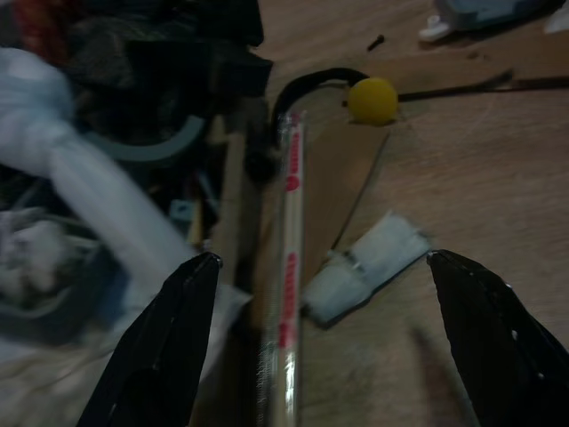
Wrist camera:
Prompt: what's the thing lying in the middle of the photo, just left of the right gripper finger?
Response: It's a whitish, translucent bundle that looks like rolled or wrapped plastic.

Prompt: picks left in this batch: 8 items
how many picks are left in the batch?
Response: There are 8 items left to pick.

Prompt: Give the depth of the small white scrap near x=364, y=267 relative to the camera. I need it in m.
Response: about 0.174 m

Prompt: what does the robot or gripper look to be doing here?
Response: It seems to be reaching over a cluttered surface, maybe to pick something up or tidy it.

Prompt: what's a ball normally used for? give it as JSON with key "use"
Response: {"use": "playing and games"}

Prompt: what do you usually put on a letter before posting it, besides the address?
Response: a postage stamp

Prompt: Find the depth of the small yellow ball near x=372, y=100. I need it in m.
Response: about 0.240 m

